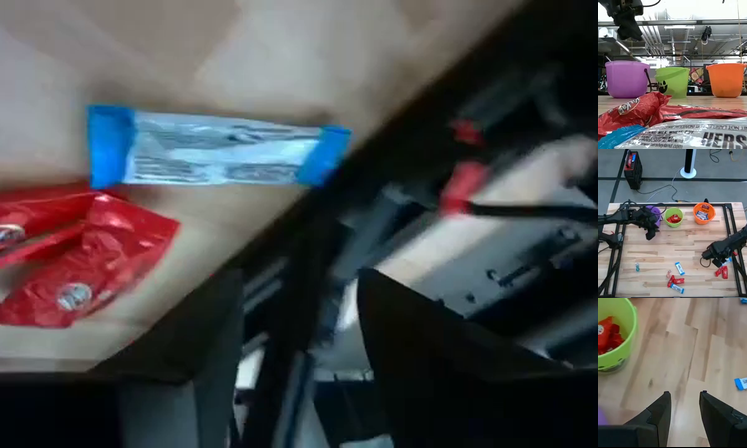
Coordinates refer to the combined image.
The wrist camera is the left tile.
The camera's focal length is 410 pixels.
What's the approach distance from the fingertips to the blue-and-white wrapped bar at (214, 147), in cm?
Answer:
5.5 centimeters from the fingertips.
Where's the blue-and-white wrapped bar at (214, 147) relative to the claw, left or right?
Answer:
Left!
